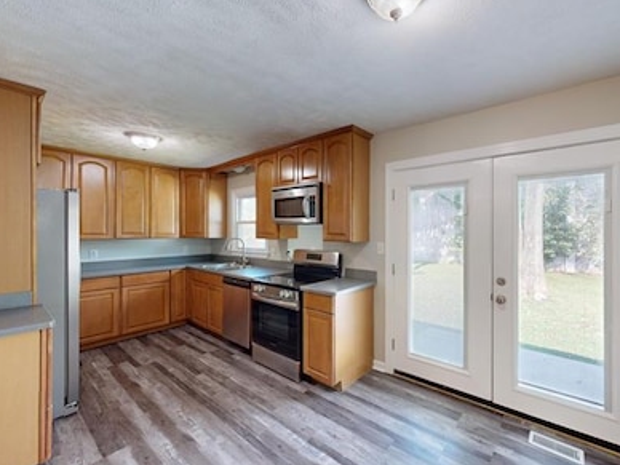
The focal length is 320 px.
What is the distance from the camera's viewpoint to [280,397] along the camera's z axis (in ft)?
8.85

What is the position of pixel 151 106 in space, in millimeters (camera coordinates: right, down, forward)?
(-1107, -934, 2592)

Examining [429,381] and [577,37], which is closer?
[577,37]

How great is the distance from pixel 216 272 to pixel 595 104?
4039 mm

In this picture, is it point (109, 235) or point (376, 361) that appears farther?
point (109, 235)

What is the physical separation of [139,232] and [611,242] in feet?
16.5

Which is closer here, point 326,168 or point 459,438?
point 459,438

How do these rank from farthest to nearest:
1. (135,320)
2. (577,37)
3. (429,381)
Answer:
(135,320)
(429,381)
(577,37)

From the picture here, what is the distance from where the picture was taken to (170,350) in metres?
3.88

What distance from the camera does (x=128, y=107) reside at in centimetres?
265

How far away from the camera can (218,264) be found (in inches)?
200

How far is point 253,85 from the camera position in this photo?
213 cm

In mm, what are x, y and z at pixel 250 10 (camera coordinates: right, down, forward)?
(-222, -942, 1405)

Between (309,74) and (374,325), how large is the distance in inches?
89.7

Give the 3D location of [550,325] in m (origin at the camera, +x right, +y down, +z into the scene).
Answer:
(1.67, 0.64, 1.90)

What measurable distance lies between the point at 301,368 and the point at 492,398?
1.62m

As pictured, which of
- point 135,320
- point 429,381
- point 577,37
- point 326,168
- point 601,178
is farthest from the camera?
point 135,320

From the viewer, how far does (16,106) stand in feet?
7.80

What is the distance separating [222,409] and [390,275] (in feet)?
5.63

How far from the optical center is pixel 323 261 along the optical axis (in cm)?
344

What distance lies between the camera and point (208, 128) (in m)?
3.07

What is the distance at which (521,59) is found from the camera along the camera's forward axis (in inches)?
60.7

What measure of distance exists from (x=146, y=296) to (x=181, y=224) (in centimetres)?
112
